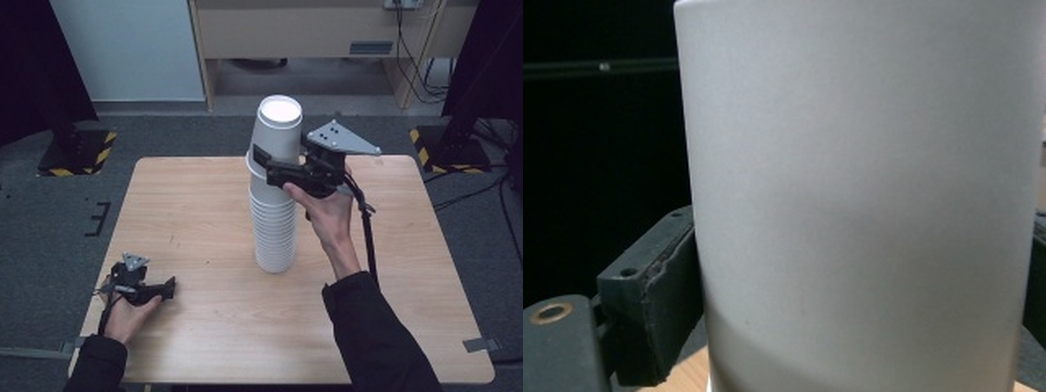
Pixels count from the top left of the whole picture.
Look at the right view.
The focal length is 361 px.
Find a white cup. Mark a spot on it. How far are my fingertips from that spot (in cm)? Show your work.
Where the fingertips would meet: pixel (851, 218), depth ≈ 11.2 cm
White cup: pixel (862, 199), depth ≈ 5.5 cm
Ahead = object depth − fingertip depth = 5.5 − 11.2 = -5.7 cm
Right of the fingertips ≈ -0.3 cm
Down from the fingertips ≈ -0.6 cm
Total distance = √(ahead² + right² + down²) = √((-5.7)² + (-0.3)² + (-0.6)²) = 5.7 cm
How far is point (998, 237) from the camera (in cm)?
6.2
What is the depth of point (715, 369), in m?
0.079
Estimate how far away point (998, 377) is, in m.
0.073
